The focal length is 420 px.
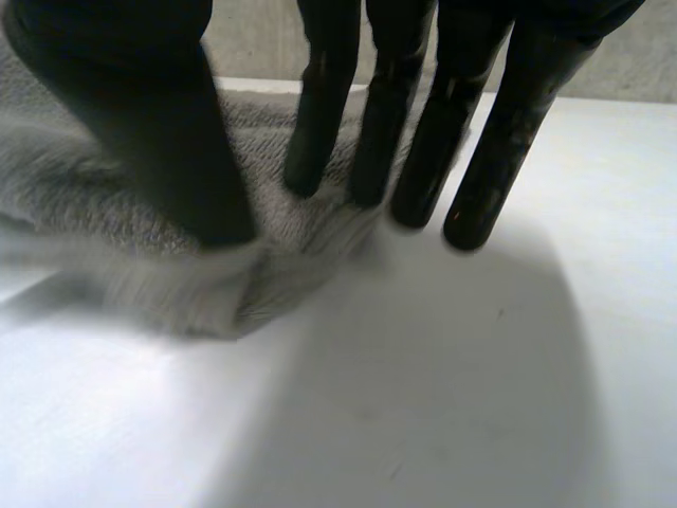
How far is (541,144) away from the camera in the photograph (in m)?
0.423

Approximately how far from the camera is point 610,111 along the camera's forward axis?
508mm

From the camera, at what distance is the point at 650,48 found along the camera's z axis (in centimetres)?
53.0

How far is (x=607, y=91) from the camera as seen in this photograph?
564mm

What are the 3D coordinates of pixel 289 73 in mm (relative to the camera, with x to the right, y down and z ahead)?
(-72, -281, 659)

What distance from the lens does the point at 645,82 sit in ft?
1.795

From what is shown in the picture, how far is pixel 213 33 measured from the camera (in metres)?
0.661

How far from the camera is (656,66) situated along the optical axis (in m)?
0.537

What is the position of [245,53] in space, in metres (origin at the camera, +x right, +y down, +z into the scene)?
(-0.142, -0.315, 0.662)

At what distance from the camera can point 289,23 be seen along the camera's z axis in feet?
2.050

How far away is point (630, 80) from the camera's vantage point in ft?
1.810

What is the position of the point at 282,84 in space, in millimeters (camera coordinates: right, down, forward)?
(-80, -258, 644)
